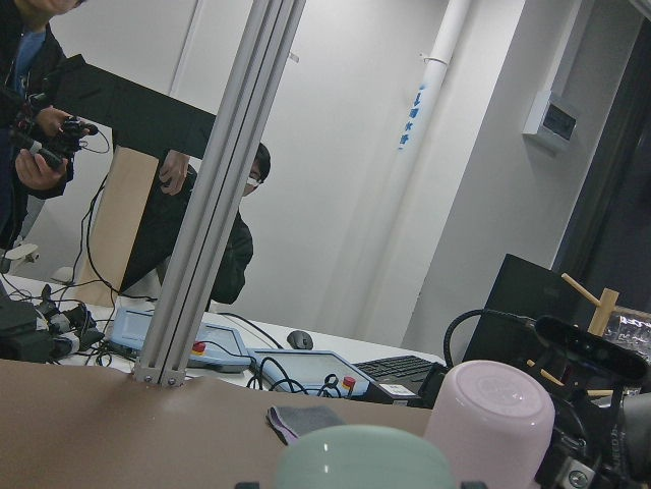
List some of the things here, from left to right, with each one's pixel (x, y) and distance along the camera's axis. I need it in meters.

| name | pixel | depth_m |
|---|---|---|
| wooden board | [120, 210] | 1.146 |
| aluminum profile post | [271, 28] | 0.626 |
| gray cloth | [289, 423] | 0.663 |
| black computer mouse | [298, 339] | 1.381 |
| green cup | [345, 456] | 0.128 |
| black keyboard | [406, 367] | 1.488 |
| pink cup | [492, 422] | 0.242 |
| white electrical box | [551, 121] | 2.588 |

